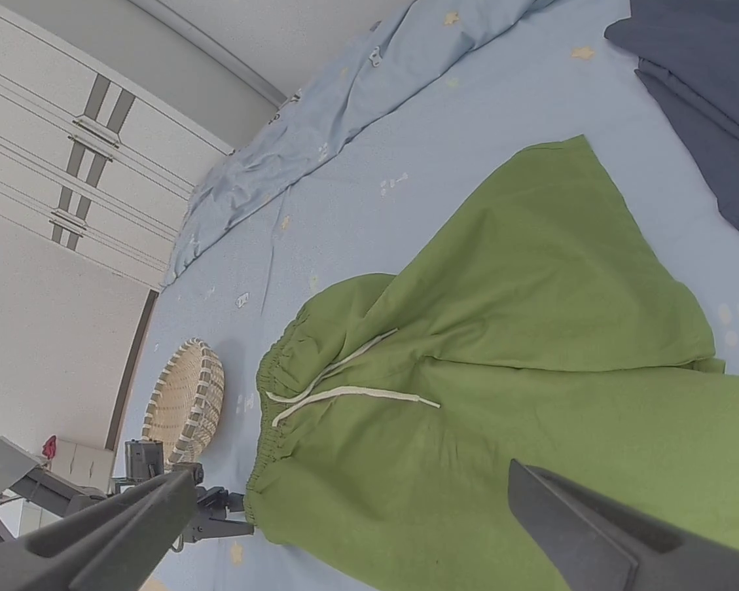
| the spot at (501, 344) camera distance | 26.9 centimetres |
| the spot at (144, 269) z distance from camera | 203.7 centimetres |
| the spot at (266, 491) camera distance | 35.8 centimetres |
| the spot at (310, 27) distance from viewpoint | 129.9 centimetres |
